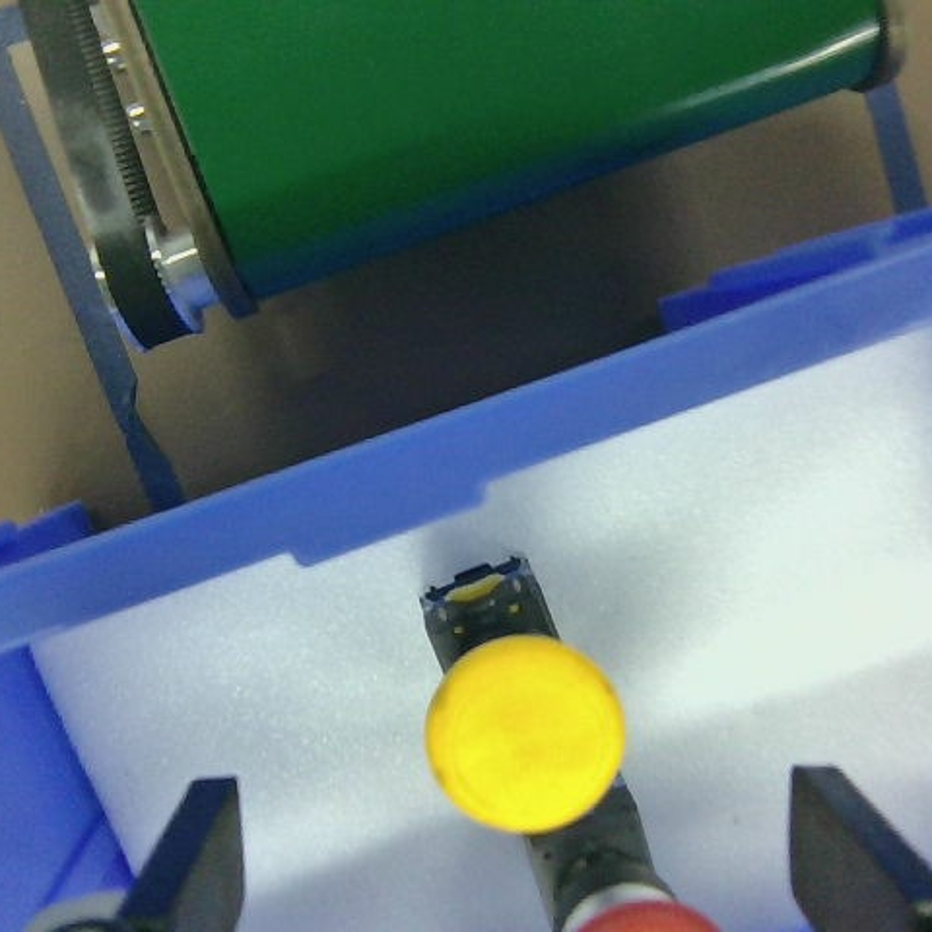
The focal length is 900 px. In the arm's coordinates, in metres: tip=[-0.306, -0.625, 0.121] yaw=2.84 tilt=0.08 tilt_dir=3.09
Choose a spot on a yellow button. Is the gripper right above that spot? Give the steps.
Yellow button: pixel (525, 727)
Going straight down, the gripper lands at: (504, 779)
Error right in the image ≈ 0.004 m
Error up in the image ≈ 0.010 m
Image right, in the arm's axes = (cos(yaw), sin(yaw)) = (cos(2.84), sin(2.84)) = (-0.955, 0.297)
Image up, in the arm's axes = (-sin(yaw), cos(yaw)) = (-0.297, -0.955)
Move = error right × image right + error up × image up = 0.004 × (-0.955, 0.297) + 0.010 × (-0.297, -0.955) = (-0.007, -0.008) m
New position = tip + move = (-0.306, -0.625) + (-0.007, -0.008) = (-0.313, -0.633) m
Length of the move = √((-0.007)² + (-0.008)²) = 0.011 m
Lined up (within 0.02 m)? 0.011 < 0.02, so yes
